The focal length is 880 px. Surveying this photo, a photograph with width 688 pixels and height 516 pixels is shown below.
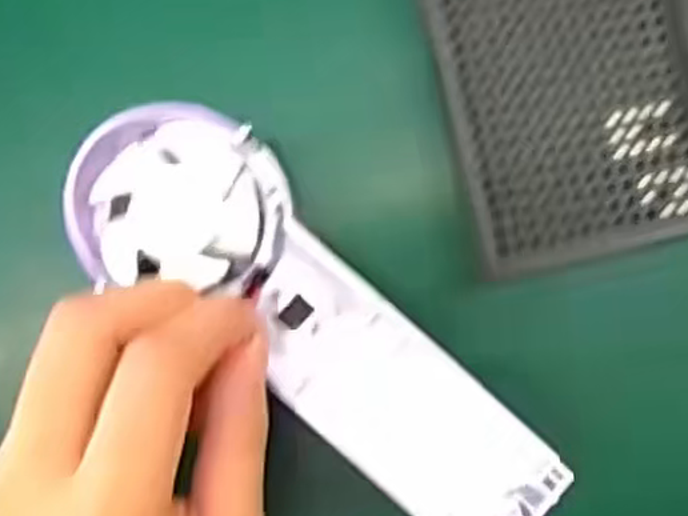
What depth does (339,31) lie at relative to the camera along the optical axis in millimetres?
527

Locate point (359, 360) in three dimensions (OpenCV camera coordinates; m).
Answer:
(0.005, 0.032, 0.278)

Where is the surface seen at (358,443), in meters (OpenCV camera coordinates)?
(0.005, 0.057, 0.275)

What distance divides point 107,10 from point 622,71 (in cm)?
26.4

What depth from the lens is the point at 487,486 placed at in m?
0.277

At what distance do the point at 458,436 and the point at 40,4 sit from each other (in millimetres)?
285

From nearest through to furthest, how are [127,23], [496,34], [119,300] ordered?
[119,300] → [496,34] → [127,23]

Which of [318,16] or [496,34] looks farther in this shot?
[318,16]

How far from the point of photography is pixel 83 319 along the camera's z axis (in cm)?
23.2

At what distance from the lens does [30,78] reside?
412 millimetres

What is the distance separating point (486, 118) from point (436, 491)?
4.95 inches

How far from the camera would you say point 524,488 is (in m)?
0.277

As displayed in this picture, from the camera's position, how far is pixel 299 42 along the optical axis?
517 mm

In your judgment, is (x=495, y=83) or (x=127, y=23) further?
(x=127, y=23)

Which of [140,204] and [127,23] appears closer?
[140,204]

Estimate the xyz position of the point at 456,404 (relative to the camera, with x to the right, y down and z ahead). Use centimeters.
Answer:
(3.6, 4.6, 27.9)

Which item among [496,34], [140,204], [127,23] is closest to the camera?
[140,204]

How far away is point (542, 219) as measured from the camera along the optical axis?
0.304 meters

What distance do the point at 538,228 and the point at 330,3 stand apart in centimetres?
27.1

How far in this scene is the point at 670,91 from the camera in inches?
11.80

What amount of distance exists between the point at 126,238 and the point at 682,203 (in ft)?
0.614

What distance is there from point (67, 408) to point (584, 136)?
189 mm

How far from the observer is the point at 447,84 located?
30.2 centimetres
